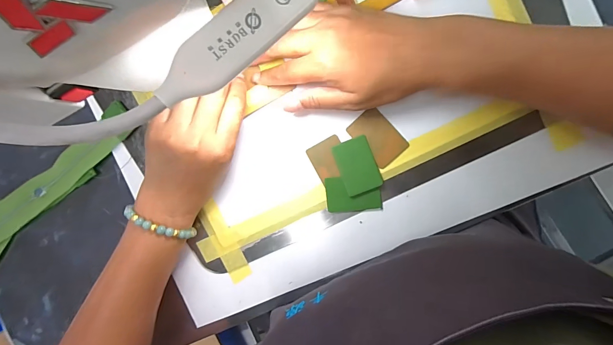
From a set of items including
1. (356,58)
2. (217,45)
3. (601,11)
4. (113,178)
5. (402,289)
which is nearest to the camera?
(217,45)

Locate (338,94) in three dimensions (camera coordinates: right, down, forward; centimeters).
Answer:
(2.7, -6.5, 26.8)

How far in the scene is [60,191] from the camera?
0.350 metres

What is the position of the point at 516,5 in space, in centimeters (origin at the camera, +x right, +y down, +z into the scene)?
(18.4, -14.6, 28.0)

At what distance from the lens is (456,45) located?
0.235m

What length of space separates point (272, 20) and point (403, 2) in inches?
6.86

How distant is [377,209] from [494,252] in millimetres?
107

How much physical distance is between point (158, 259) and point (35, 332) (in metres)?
0.224

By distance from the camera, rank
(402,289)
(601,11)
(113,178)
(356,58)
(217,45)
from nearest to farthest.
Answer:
(217,45)
(402,289)
(356,58)
(601,11)
(113,178)

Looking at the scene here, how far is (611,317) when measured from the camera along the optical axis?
15.7 cm

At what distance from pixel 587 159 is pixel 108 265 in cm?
45.2

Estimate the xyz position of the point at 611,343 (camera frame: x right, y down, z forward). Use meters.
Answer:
(0.144, 0.081, 0.151)

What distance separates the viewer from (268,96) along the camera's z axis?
31.2 cm

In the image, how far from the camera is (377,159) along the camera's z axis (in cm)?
30.7

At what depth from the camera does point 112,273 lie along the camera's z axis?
0.290m

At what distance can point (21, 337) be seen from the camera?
0.379 meters

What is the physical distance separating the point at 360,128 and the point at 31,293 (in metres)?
0.421

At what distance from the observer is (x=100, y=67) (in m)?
0.171

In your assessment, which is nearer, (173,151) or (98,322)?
(173,151)

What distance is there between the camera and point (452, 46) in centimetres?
23.6

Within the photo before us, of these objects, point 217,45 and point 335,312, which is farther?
point 335,312

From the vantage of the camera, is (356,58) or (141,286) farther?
(141,286)

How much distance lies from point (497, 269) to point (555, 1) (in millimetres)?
240
